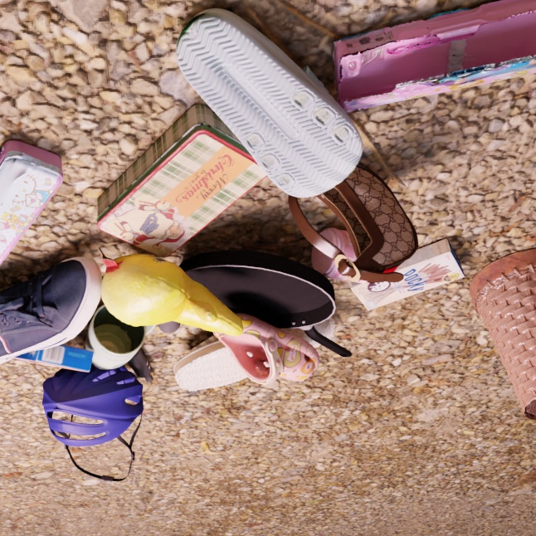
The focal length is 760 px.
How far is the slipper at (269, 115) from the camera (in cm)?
78.0
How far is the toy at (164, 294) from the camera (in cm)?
97.8
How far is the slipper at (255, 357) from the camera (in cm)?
123.5
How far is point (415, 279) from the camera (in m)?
1.10
